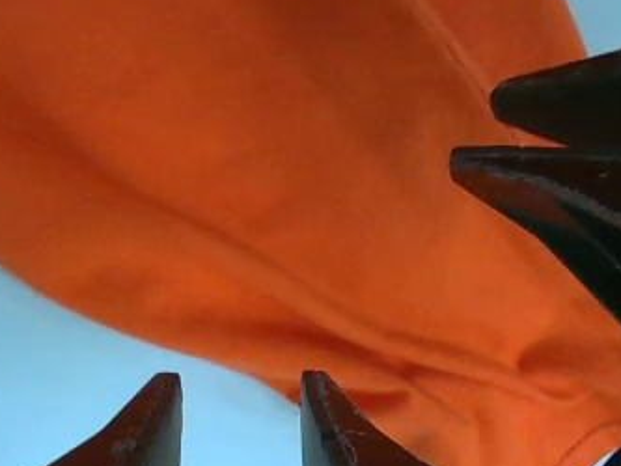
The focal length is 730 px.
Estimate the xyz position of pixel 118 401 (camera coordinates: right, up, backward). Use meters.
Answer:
(-0.061, -0.054, -0.224)

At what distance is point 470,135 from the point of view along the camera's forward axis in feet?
0.812

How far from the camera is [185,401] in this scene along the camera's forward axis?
9.23 inches

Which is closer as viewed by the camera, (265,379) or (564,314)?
(265,379)

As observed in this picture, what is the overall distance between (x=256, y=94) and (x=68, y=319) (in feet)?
0.282

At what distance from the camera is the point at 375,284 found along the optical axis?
24.7cm

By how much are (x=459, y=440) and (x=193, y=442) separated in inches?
4.13

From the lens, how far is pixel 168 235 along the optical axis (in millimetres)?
213

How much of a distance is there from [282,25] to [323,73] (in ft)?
0.063

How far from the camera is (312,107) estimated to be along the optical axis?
0.221 metres

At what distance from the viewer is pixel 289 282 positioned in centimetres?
23.4

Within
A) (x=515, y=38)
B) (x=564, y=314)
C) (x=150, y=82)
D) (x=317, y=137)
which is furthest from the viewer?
(x=564, y=314)

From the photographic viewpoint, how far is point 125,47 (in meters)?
0.189

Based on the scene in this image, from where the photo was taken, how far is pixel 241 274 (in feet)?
0.741

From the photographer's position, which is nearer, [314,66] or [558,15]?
[314,66]

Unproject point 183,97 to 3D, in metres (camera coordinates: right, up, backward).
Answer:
(-0.035, 0.037, -0.201)

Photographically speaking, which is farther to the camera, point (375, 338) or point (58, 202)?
point (375, 338)

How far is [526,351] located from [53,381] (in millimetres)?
176

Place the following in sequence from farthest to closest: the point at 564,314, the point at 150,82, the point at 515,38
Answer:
1. the point at 564,314
2. the point at 515,38
3. the point at 150,82

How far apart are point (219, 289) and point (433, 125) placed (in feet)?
0.283

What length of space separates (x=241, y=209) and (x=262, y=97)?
3.3 centimetres

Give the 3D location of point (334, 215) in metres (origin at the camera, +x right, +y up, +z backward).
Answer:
(0.007, 0.005, -0.234)

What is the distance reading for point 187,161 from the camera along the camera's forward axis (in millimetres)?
208
